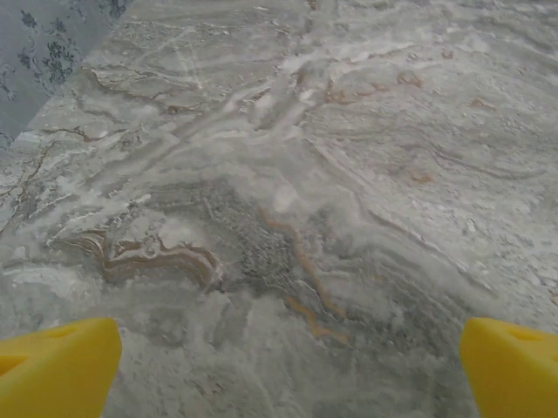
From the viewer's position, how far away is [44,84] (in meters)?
0.303

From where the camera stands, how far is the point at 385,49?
22.0cm

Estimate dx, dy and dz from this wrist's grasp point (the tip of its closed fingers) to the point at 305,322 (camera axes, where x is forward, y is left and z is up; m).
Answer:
(0.039, -0.007, -0.009)

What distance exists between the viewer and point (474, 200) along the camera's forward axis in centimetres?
15.2

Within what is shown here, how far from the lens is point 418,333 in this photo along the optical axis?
125mm

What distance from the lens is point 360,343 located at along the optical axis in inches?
4.95

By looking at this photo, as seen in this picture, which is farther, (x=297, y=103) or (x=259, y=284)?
(x=297, y=103)

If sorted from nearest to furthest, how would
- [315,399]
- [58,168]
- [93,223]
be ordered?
[315,399] < [93,223] < [58,168]

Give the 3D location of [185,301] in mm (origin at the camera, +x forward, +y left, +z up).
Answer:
(142, 41, -39)

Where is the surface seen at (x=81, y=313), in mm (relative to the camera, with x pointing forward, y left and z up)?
(145, 86, -45)

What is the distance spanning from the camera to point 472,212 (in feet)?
0.489

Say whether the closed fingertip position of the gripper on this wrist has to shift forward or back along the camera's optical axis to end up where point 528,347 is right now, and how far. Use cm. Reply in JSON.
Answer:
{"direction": "back", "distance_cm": 2.2}

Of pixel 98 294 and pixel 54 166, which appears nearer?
pixel 98 294

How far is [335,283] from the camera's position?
13.9 cm

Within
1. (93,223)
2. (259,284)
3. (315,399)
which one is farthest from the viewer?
(93,223)

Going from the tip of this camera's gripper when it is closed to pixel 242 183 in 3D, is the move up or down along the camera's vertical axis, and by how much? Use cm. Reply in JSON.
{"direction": "up", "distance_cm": 4.8}

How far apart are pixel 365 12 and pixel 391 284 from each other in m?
0.206

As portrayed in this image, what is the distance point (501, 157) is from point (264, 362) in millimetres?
144

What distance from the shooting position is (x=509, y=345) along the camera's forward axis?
0.241 feet

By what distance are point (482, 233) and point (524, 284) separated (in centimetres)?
2.4

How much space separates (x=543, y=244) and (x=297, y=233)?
0.331 feet

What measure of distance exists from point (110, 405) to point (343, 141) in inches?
6.07

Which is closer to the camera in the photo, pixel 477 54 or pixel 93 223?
pixel 93 223

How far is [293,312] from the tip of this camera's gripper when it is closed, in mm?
42

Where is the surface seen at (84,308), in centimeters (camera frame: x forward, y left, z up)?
(14.6, 8.6, -4.3)

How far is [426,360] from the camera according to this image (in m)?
0.120

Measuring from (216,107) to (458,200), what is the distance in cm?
14.3
